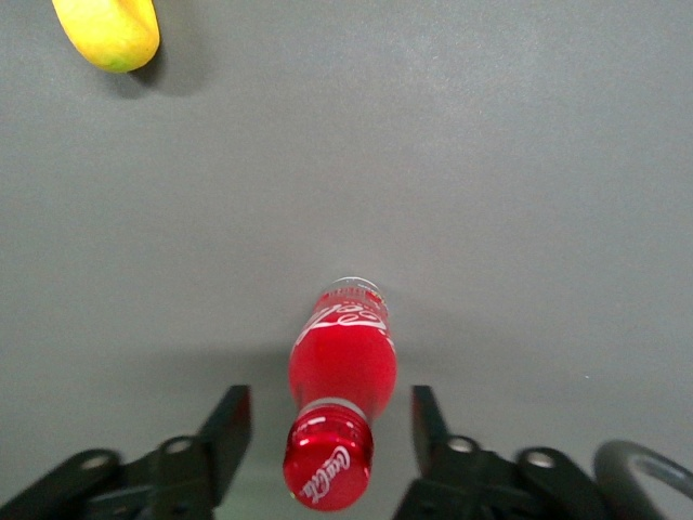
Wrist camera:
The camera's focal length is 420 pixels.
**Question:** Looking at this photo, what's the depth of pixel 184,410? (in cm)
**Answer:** Maybe 31.6 cm.

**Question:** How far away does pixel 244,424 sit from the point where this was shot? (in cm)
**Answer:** About 14.4 cm.

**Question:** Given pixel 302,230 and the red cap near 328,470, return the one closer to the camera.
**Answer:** It's the red cap near 328,470.

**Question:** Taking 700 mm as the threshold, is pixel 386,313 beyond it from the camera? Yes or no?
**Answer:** No

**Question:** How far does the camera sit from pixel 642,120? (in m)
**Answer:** It's about 0.281 m away.

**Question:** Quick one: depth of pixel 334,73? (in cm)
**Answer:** About 27.9 cm.

